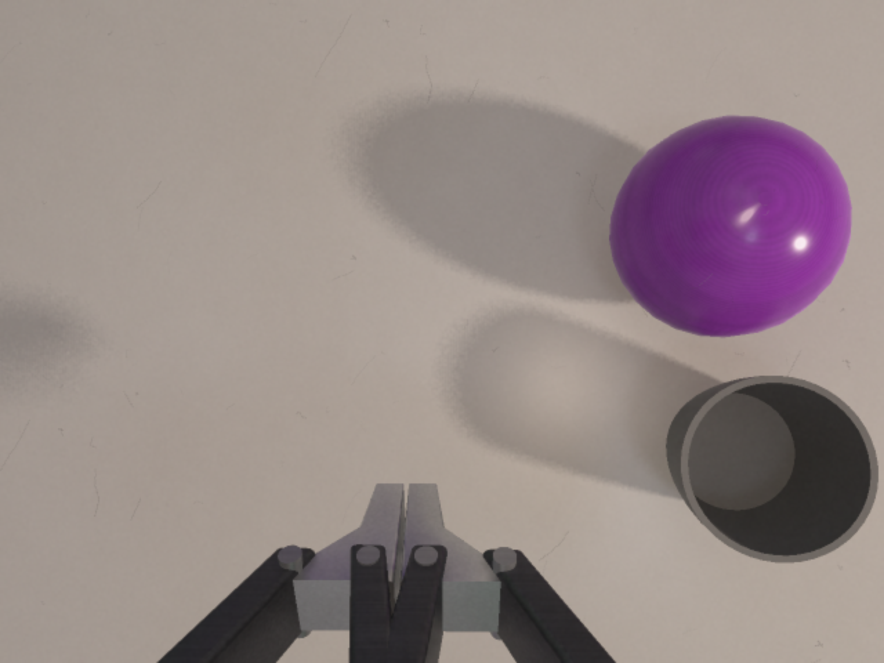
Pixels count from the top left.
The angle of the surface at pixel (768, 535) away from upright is 6°.
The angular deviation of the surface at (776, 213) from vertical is 80°.
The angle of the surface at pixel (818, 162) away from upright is 52°.
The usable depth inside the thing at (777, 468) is 3.6cm.
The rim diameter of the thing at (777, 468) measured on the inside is 4.9cm.
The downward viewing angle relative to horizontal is 81°.
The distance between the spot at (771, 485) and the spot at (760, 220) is 10.1cm.
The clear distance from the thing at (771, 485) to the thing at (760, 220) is 1.3cm.
